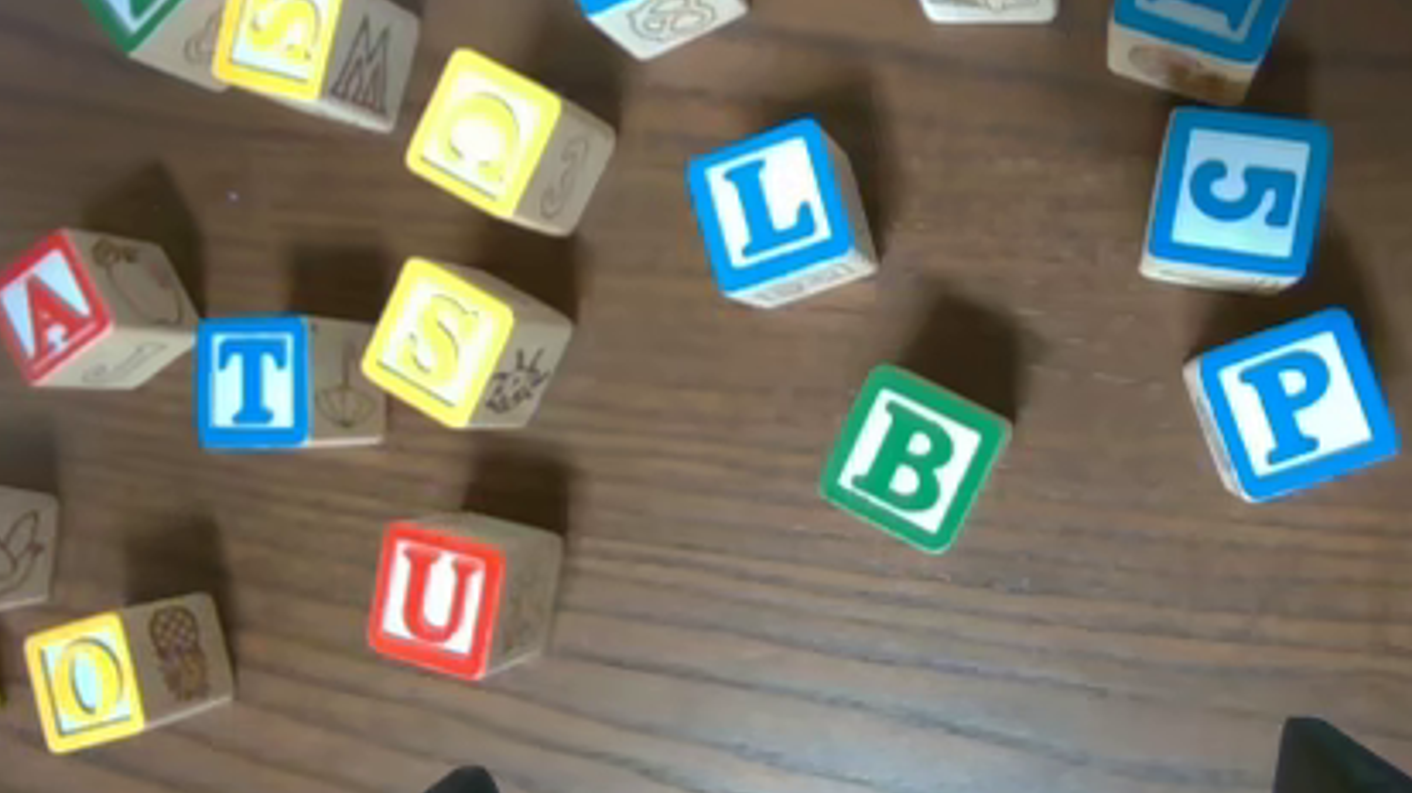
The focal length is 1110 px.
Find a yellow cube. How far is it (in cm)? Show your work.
Location: (429, 340)
Edge pixels: (384, 309), (547, 390)
Apparent span = sqrt((547 - 384)**2 + (390 - 309)**2) = 182 px
Actual span ~ 4.0 cm
Distance = focal length * actual span / apparent span = 1110 * 4.0 / 182 = 24.4 cm
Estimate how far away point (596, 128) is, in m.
0.260
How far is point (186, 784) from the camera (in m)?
0.298
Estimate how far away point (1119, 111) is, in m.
0.246
